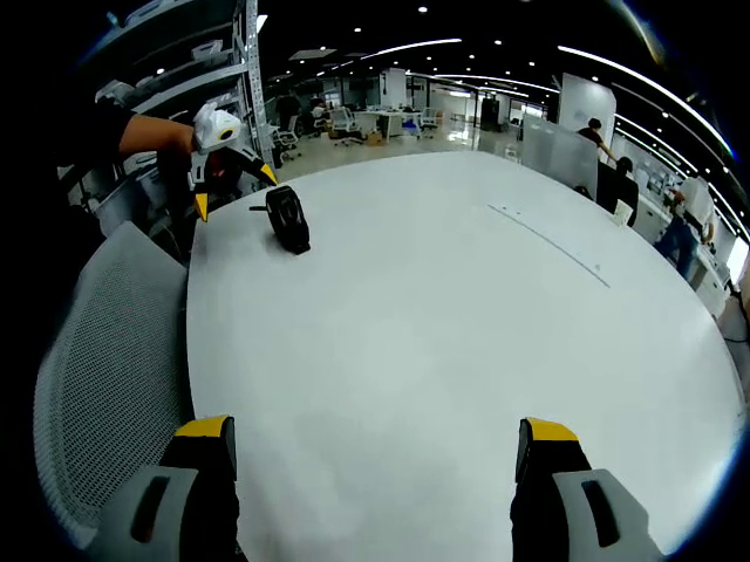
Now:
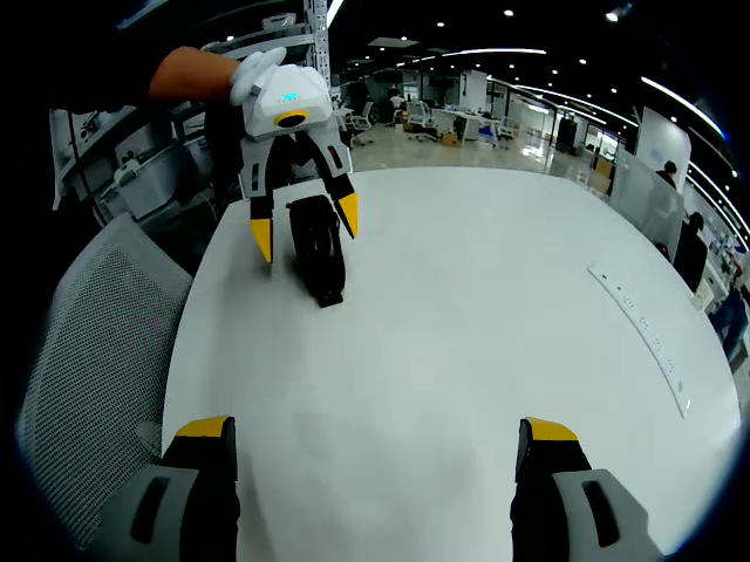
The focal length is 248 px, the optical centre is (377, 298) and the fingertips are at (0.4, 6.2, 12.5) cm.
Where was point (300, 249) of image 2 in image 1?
[278, 222]
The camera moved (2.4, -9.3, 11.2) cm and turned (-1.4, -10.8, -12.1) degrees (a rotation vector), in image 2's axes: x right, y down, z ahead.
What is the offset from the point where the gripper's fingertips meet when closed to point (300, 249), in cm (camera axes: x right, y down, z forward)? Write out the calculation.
Match in image 1: (278, 222)
Lens distortion: too large to triangulate
Depth by eye ≈ 23.0 cm
Right of the camera ≈ -7.5 cm
Down from the camera ≈ -4.8 cm
Offset = (right, down, depth) - fingertips = (-7.5, -4.8, 23.0) - (0.4, 6.2, 12.5) = (-7.9, -11.0, 10.5) cm
If I closed now, would that point be between the fingertips? no
